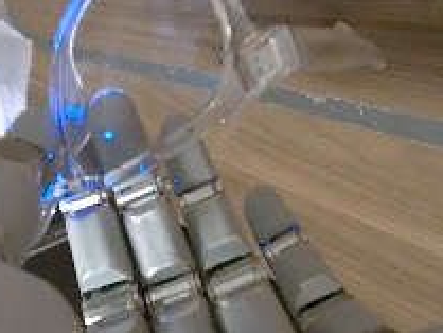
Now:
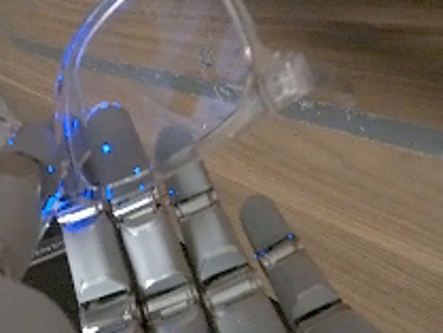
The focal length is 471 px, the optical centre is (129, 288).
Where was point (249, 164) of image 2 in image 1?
[262, 156]
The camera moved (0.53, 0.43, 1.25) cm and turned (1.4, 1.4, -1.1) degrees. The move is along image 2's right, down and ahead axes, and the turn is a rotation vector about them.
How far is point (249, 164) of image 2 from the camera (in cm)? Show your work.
In image 1: (262, 156)
Lens distortion: small, but non-square pixels can throw off triangulation
Depth: about 41.7 cm
